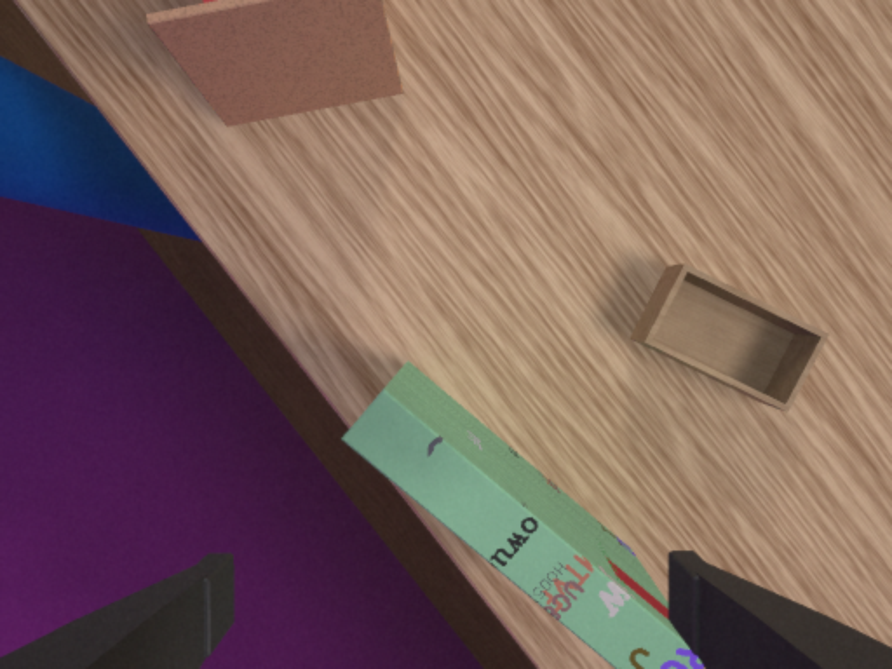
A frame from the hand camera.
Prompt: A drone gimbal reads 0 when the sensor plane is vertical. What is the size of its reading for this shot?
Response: 87 deg.

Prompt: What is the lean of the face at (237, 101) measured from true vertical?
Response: 16 deg.

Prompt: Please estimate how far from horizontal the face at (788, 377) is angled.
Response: 89 deg.

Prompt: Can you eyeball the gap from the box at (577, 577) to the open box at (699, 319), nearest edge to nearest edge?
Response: 3 inches.

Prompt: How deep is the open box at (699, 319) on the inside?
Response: 1 inch.

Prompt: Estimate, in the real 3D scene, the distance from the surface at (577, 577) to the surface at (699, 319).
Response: 6 inches.

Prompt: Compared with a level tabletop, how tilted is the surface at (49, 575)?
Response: 90 deg.

